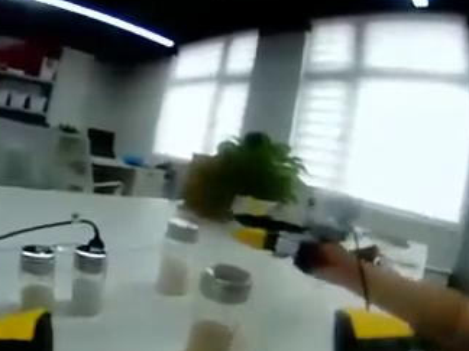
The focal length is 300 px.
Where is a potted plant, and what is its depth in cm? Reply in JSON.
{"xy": [252, 165], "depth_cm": 110.0}
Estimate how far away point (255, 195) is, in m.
1.118
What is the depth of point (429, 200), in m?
1.818
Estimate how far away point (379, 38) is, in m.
2.139
